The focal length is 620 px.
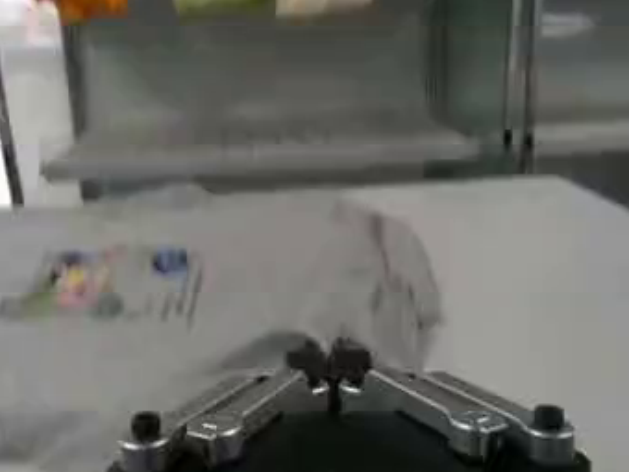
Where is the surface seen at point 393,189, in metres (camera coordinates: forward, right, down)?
(0.735, 0.094, -0.055)

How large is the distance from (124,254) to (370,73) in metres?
1.17

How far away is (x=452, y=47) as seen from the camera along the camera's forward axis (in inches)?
58.79

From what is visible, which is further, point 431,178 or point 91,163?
point 431,178

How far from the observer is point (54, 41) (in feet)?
4.95

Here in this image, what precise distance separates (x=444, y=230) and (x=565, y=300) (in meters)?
0.17

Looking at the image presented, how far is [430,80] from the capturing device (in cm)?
160.0

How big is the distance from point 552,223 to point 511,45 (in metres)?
0.65

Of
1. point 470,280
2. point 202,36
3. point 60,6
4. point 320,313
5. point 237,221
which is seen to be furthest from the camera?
point 202,36

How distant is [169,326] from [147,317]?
0.080ft

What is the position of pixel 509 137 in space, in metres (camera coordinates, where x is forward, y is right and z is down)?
(1.193, 0.380, -0.191)

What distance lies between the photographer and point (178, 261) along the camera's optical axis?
21.11 inches

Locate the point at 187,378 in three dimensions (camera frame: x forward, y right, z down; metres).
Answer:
(0.356, -0.074, 0.083)

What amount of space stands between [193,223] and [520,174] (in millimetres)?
786

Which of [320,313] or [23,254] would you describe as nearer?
[320,313]

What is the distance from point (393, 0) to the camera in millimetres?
1539

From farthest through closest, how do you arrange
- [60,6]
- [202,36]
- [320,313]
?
[202,36], [60,6], [320,313]

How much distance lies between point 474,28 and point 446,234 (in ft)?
3.04

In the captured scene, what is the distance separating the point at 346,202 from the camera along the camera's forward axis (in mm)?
665

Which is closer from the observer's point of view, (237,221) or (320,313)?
(320,313)

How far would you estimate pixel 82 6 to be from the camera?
1.14m

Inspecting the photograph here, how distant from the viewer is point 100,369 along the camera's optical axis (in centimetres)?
37.1

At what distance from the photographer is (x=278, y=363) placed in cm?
36.9
